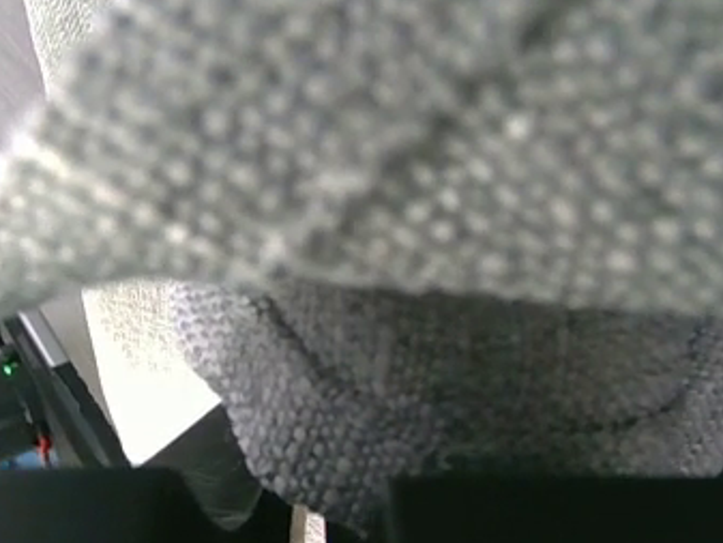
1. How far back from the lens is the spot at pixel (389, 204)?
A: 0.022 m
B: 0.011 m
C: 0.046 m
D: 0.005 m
C
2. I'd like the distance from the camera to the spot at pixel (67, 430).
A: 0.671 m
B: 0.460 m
B
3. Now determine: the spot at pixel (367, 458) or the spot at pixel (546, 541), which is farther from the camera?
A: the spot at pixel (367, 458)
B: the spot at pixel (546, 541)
A
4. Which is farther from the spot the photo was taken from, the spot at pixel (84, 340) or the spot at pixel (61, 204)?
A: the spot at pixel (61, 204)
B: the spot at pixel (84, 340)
B
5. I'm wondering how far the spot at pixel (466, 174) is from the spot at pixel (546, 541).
0.019 m
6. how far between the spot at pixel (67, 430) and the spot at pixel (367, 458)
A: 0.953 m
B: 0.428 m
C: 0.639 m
B
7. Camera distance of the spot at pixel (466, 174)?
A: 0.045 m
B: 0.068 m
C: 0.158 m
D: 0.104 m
A
